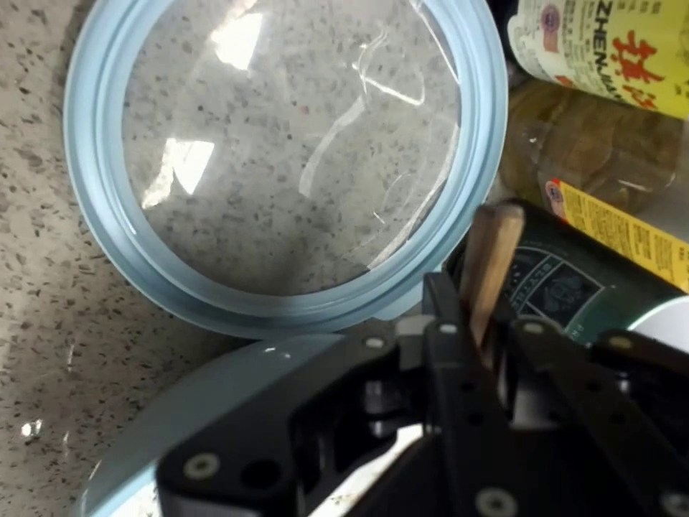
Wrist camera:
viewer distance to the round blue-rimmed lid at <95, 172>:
8.0 inches.
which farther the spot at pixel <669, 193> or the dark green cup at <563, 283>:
The dark green cup at <563, 283>.
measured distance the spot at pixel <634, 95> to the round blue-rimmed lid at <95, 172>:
7.8 inches.
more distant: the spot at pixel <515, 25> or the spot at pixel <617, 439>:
The spot at pixel <515, 25>.
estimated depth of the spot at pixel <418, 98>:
9.6 inches.
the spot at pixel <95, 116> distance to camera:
7.6 inches.
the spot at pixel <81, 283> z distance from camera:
9.0 inches.
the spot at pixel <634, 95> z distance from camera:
7.2 inches.
